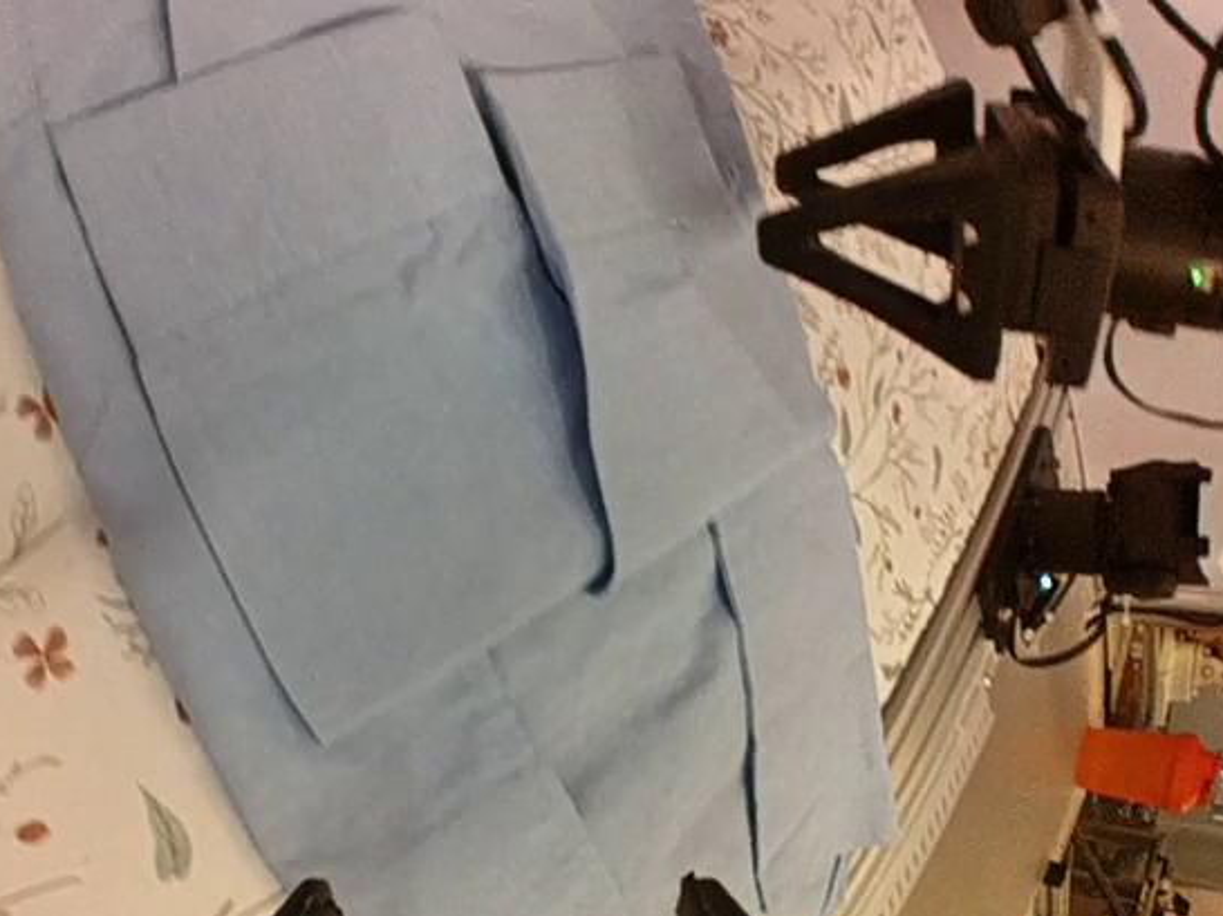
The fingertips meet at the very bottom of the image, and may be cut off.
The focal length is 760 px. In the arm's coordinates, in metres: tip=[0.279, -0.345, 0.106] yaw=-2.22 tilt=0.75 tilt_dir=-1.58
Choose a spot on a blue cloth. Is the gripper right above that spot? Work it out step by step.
Blue cloth: pixel (417, 346)
Where the gripper would land: (264, 731)
Error right in the image ~ 0.042 m
Error up in the image ~ 0.096 m
Image right, in the arm's axes = (cos(yaw), sin(yaw)) = (cos(-2.22), sin(-2.22)) = (-0.605, -0.797)
Image up, in the arm's axes = (-sin(yaw), cos(yaw)) = (0.797, -0.605)
Move = error right * image right + error up * image up = 0.042 * (-0.605, -0.797) + 0.096 * (0.797, -0.605) = (0.051, -0.092) m
Goal = tip + move = (0.279, -0.345) + (0.051, -0.092) = (0.330, -0.437) m
Distance to move = sqrt(0.051**2 + (-0.092)**2) = 0.105 m
Lined up (within 0.02 m)? 0.105 >= 0.02, so no
